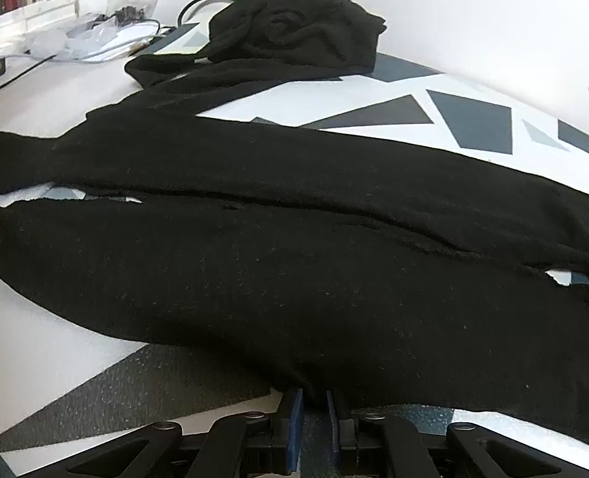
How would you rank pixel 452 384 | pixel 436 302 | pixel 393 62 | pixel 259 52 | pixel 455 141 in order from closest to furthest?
pixel 452 384 → pixel 436 302 → pixel 455 141 → pixel 259 52 → pixel 393 62

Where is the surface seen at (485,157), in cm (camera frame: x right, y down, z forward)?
(16.7, -7.7, 33.2)

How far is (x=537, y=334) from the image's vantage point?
0.187 meters

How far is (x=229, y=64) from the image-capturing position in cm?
39.3

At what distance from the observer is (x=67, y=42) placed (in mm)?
538

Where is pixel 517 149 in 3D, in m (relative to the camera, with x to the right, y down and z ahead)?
(0.214, -0.095, 0.354)

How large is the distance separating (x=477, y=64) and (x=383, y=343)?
457mm

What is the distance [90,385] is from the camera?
6.46 inches

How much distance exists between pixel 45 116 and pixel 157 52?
0.673 ft

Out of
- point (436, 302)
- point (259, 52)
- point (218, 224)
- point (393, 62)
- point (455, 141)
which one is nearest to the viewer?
point (436, 302)

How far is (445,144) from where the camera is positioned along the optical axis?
0.340m

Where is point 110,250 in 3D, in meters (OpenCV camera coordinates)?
(-0.091, 0.004, 0.189)

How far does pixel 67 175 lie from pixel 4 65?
1.455ft

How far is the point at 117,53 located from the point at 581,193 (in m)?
0.609

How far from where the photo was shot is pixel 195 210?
0.790 feet

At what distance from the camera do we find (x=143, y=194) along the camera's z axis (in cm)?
25.4

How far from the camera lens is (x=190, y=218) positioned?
0.234 meters

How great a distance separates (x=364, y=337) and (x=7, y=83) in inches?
22.70

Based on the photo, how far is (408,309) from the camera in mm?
193

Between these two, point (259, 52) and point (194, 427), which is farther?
point (259, 52)

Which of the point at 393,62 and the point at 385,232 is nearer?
the point at 385,232

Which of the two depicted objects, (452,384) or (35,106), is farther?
(35,106)

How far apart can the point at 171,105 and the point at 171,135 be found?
0.050 metres
